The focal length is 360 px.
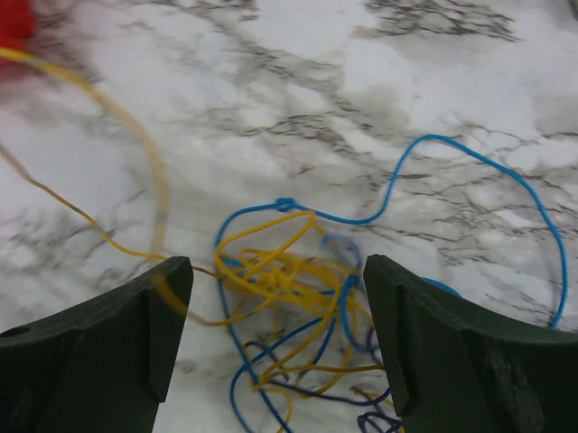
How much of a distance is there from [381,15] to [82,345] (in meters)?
0.18

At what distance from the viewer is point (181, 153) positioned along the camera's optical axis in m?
0.18

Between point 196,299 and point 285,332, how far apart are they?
48 millimetres

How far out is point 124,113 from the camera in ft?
0.60

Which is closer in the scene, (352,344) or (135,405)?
(135,405)

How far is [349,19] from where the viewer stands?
0.555 ft

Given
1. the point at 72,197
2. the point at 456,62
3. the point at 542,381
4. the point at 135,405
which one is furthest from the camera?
the point at 72,197

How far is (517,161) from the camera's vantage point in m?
0.16

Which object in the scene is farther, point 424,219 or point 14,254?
point 14,254

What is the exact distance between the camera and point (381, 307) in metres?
0.13

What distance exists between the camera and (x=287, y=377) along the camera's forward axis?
0.18 meters

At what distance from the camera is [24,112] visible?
189 millimetres

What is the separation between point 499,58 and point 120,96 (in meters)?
0.19

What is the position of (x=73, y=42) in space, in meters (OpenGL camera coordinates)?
(-0.115, 0.093, -0.185)

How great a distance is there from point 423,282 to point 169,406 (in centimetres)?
15.1

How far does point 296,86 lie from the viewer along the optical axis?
173 millimetres

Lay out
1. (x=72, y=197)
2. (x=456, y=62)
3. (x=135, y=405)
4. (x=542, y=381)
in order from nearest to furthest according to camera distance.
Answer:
(x=542, y=381) → (x=135, y=405) → (x=456, y=62) → (x=72, y=197)

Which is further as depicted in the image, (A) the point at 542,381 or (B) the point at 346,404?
(B) the point at 346,404

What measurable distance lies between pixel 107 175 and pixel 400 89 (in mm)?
154

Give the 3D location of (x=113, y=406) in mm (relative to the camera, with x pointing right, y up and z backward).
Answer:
(-43, -45, -84)

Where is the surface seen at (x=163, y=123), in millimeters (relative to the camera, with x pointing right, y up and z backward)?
(-65, 49, -181)

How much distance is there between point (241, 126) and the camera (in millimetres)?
176

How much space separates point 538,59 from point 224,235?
169mm
